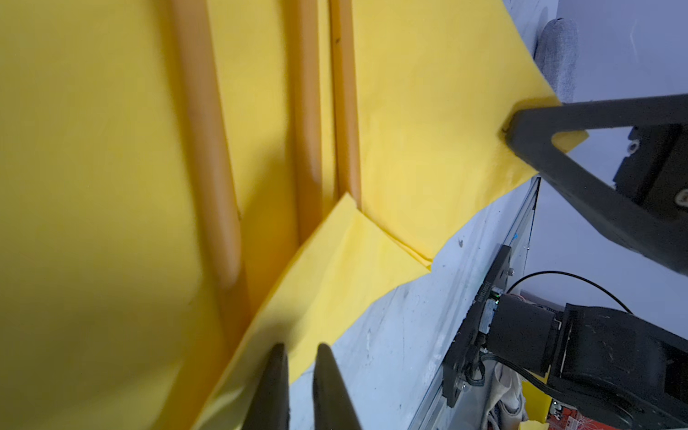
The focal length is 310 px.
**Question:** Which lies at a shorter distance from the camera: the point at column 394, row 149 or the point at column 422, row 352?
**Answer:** the point at column 394, row 149

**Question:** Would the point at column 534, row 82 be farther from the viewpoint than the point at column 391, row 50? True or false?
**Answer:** true

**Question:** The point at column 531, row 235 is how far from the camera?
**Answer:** about 0.660m

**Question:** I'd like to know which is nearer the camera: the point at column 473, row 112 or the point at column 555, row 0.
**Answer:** the point at column 473, row 112

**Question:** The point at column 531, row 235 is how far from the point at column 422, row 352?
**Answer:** about 0.514m

